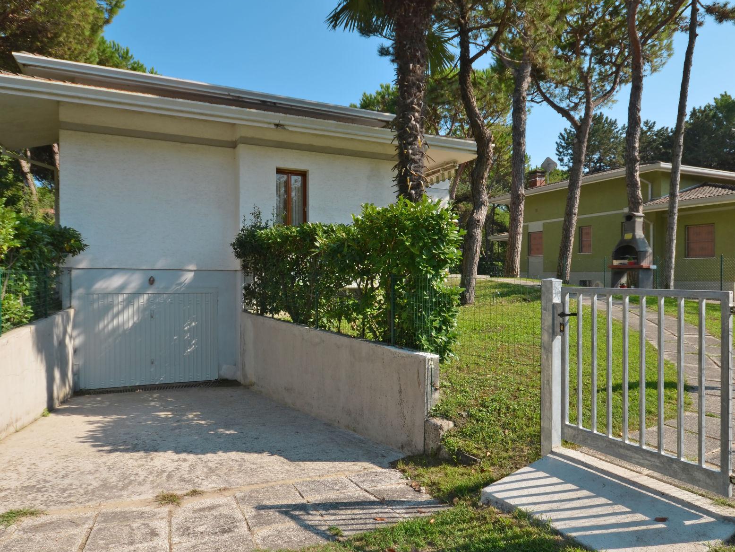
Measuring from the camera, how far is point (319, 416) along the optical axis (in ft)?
25.2

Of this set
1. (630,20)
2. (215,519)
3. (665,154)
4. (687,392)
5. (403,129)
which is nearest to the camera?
(215,519)

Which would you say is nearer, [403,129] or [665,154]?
[403,129]

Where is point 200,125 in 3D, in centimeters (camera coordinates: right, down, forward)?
(-368, -329, 1141)

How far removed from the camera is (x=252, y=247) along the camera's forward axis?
10535 mm

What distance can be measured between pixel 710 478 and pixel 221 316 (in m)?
10.0

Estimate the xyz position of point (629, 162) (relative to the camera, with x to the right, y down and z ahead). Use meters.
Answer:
(8.55, -3.67, 17.49)

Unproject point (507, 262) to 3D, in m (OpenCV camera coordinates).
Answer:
(5.59, -0.49, 21.02)

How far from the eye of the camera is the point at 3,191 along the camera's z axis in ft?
51.6

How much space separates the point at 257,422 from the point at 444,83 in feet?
52.3

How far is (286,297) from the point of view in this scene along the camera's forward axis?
30.0 feet

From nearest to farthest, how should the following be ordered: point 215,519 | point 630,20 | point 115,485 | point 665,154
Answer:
point 215,519 < point 115,485 < point 630,20 < point 665,154

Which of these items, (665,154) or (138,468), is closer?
(138,468)

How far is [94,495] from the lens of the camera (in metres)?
4.59

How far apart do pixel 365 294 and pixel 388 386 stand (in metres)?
1.31

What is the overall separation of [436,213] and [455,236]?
35 centimetres

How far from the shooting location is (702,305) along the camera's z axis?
3.53m

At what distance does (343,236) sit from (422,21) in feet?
16.3

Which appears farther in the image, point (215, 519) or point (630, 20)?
point (630, 20)

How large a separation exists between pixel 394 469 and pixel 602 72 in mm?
22029

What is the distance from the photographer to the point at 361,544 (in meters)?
3.61

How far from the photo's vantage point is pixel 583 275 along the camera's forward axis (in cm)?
2649

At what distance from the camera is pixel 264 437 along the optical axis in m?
6.66
